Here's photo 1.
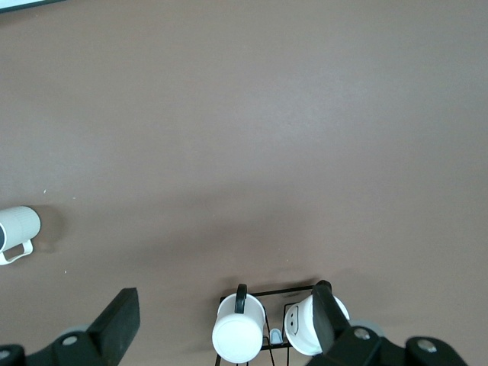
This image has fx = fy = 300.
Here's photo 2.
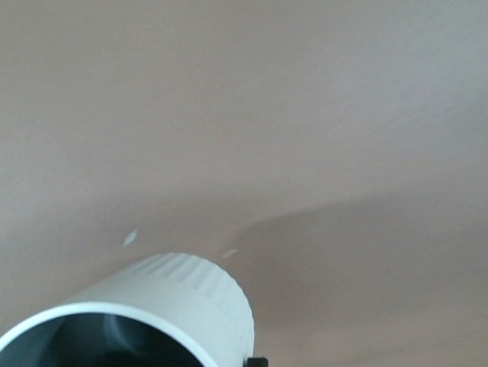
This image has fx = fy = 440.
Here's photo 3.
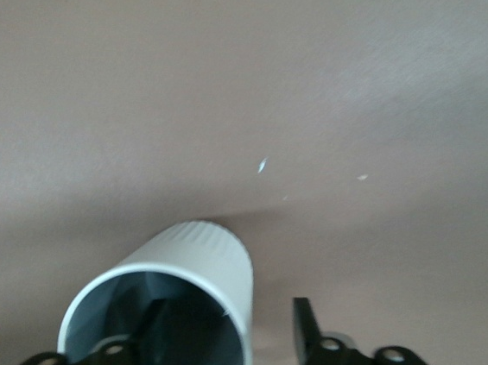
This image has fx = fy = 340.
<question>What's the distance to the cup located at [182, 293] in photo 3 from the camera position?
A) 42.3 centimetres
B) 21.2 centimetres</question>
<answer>B</answer>
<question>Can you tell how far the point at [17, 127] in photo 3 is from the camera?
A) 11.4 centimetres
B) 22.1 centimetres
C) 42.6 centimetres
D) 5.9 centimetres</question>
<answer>B</answer>
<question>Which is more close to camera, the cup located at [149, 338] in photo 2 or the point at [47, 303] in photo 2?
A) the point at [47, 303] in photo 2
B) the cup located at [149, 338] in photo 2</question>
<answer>B</answer>
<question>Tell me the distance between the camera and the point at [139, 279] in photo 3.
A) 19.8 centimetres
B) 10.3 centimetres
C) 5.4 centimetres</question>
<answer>A</answer>
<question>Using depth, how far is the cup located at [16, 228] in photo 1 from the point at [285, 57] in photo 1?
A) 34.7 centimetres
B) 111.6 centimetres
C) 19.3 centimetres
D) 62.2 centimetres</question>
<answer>D</answer>
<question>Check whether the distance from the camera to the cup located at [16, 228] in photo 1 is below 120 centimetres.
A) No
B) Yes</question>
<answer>B</answer>
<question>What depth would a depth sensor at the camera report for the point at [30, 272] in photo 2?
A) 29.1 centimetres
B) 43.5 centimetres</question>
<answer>A</answer>
